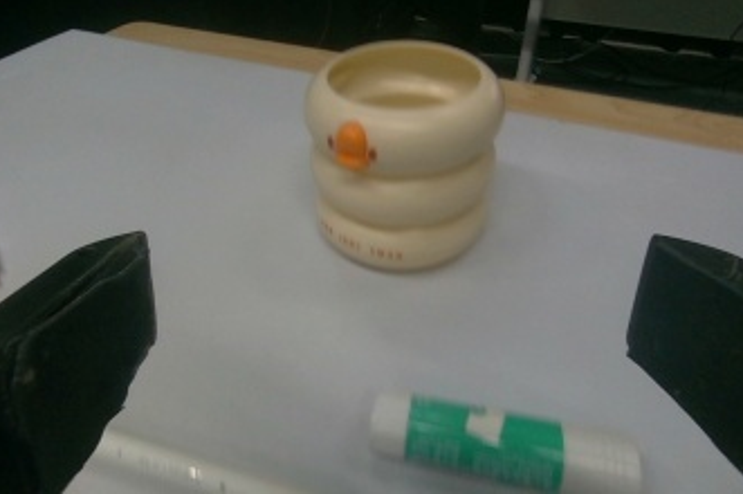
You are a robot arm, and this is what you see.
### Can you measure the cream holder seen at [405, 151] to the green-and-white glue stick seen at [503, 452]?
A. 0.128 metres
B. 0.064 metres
A

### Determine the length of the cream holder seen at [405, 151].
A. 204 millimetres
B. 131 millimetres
B

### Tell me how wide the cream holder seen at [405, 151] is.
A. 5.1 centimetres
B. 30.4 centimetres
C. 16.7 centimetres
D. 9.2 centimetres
D

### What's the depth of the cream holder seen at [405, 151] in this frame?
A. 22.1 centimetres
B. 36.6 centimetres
A

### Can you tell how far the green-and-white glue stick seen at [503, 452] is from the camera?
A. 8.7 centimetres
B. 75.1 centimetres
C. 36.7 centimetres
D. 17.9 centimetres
D

